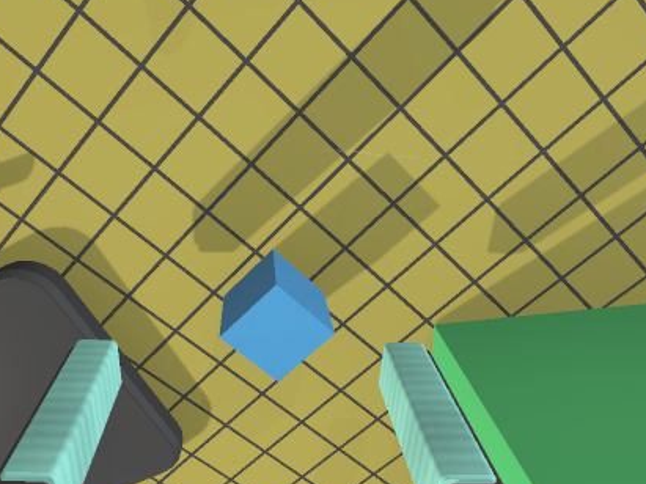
From where the picture was taken, the point at <316, 3> is about 102 millimetres away.
From where the picture was taken, the point at <334, 46> is about 106 millimetres away.
From where the picture was taken, the block at <275, 316> is about 110 millimetres away.
